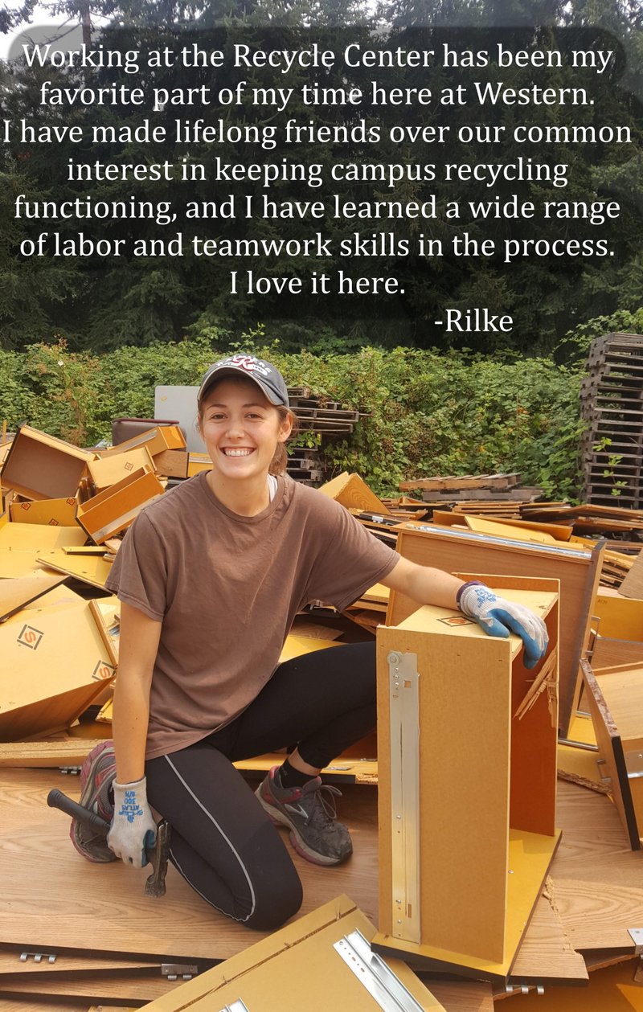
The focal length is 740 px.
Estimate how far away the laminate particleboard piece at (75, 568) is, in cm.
397.3
